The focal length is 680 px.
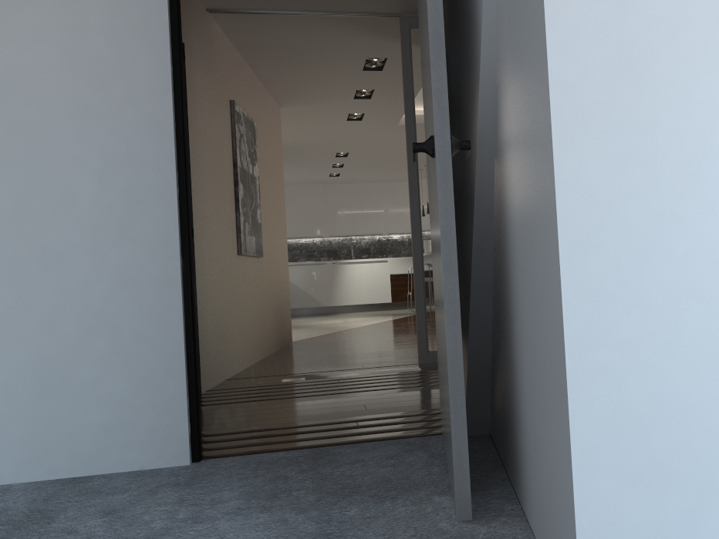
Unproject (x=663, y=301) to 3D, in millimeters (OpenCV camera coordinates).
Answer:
(506, 55, 1087)

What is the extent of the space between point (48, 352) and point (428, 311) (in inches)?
111

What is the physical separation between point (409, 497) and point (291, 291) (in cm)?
1095

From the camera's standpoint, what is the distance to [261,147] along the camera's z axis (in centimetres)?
629

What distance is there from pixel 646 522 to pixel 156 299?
1867 millimetres

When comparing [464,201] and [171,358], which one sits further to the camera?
[171,358]

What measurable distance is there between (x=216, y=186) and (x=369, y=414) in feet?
7.32

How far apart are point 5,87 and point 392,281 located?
10.7m

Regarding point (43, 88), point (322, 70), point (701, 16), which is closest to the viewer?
point (701, 16)

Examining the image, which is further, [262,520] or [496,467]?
[496,467]

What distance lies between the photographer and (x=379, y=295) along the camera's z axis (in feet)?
42.4

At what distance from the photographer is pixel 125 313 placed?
97.8 inches

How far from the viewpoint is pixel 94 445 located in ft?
8.09

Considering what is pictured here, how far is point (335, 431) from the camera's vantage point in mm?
2847

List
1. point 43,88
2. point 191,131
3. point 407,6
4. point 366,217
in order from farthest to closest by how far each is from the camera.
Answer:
point 366,217, point 407,6, point 191,131, point 43,88

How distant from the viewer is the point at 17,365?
8.03ft

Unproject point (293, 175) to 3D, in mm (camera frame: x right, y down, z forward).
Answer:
(-1135, -1644, 12030)

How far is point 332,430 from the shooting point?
9.40 feet

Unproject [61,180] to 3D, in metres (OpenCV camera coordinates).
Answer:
(-1.02, -0.31, 2.47)

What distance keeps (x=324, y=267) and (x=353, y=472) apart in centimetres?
1066

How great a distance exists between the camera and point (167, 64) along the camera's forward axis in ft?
8.24

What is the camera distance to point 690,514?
108 centimetres

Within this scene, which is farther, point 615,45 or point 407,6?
point 407,6
